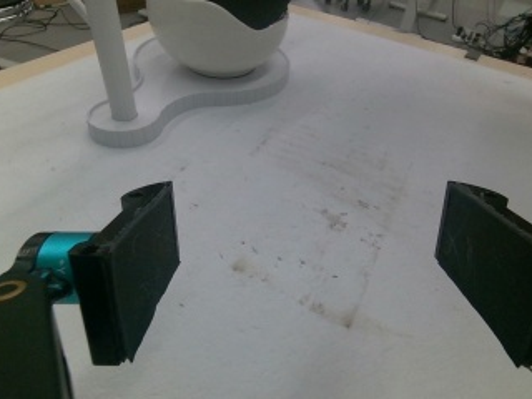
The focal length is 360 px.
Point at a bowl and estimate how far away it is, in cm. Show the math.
Location: (215, 42)
Edge pixels: (154, 28), (275, 51)
Apparent size = sqrt((275 - 154)^2 + (51 - 28)^2) = 123 px
Real size: about 11.3 cm
Depth = focal length * real size / apparent size = 360 * 11.3 / 123 = 33.1 cm
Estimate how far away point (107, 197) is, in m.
0.248
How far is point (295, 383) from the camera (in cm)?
17.1
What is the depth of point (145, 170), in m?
0.272
